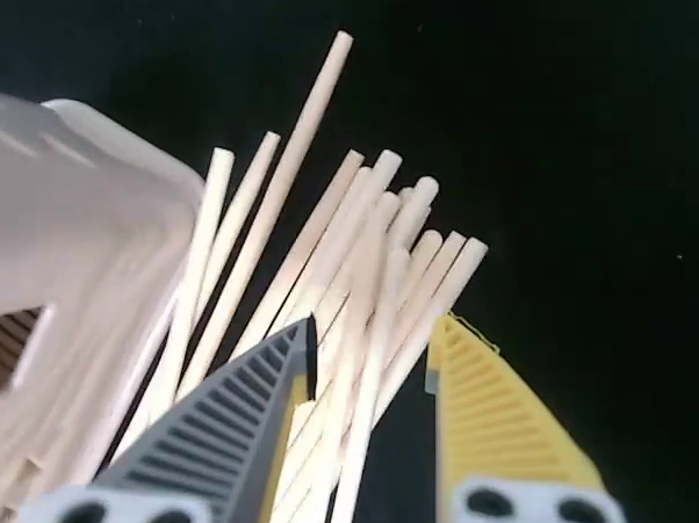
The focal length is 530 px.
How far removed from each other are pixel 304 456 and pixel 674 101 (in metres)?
0.13

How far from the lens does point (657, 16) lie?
0.13 meters

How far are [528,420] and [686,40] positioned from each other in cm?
10.2

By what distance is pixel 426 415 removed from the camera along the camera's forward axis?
150 millimetres

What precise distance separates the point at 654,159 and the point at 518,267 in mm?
42

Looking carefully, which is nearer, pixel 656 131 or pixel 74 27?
pixel 656 131

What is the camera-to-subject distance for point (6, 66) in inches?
6.43

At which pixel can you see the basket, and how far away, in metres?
(62,239), 0.105 metres

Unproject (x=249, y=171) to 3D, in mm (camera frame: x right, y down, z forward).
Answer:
(-29, -26, 150)

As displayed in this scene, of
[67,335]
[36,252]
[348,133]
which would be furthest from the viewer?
[348,133]

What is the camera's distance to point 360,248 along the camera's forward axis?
0.475 ft

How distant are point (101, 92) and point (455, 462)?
14.4cm

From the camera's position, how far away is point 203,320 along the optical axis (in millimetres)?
157

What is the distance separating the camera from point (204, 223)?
0.489ft

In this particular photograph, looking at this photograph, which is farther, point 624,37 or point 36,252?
point 624,37

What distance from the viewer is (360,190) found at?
14.4 cm

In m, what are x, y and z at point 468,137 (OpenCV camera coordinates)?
(0.032, -0.033, 0.140)

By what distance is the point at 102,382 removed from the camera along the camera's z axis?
0.15 metres
